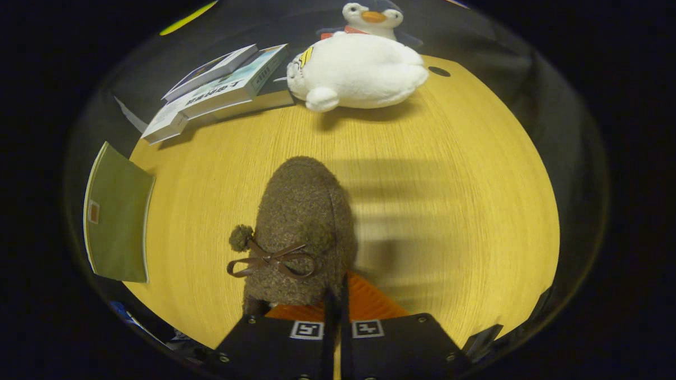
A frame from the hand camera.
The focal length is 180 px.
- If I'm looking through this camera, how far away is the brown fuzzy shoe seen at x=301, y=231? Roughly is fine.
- roughly 0.11 m
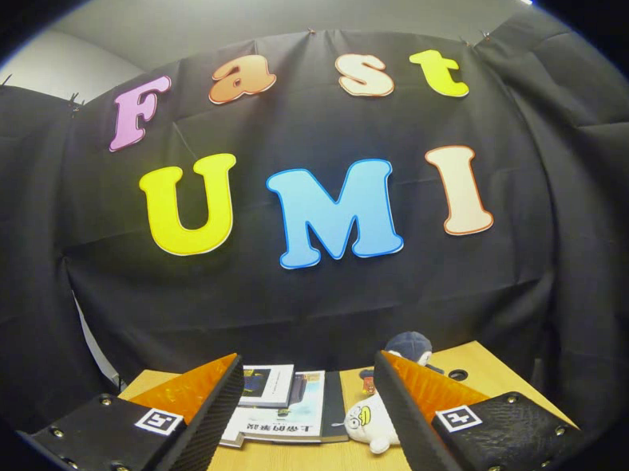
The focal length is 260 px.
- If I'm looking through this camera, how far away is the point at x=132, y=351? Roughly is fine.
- roughly 0.72 m
